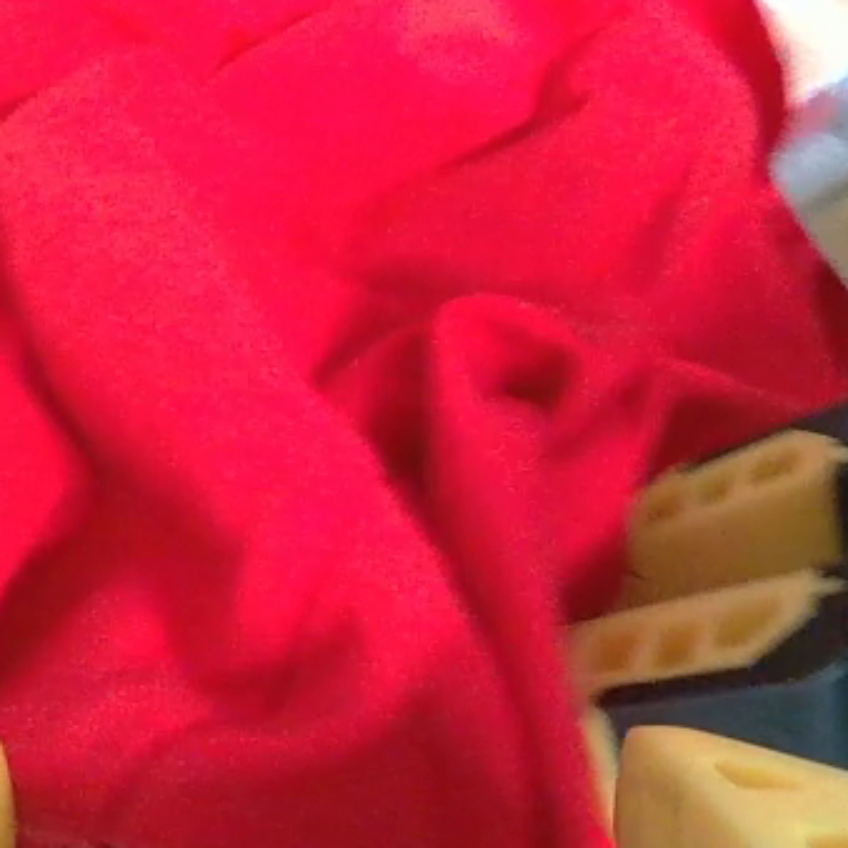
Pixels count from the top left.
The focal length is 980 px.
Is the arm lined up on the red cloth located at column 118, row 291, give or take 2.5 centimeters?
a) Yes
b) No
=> b
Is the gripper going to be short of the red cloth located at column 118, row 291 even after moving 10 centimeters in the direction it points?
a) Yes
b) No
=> b
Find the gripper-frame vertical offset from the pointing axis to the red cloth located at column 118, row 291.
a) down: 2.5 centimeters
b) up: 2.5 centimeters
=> b
